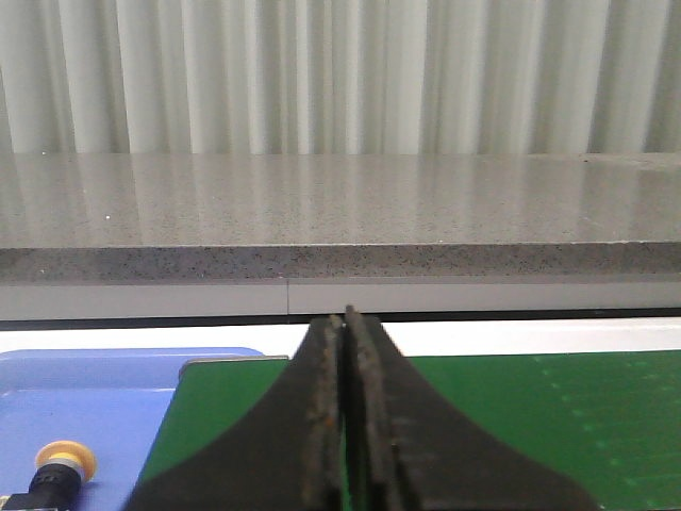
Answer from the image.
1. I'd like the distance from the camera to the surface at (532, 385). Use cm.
Approx. 35.1 centimetres.
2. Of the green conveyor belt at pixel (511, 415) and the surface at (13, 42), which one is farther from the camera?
The surface at (13, 42).
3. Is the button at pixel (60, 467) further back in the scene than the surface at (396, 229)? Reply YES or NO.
NO.
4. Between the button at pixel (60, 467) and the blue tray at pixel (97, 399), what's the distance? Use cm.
Approx. 12.0 centimetres.
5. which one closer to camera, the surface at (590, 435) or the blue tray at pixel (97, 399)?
The surface at (590, 435).
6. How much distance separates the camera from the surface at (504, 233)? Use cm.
Approx. 59.3 centimetres.
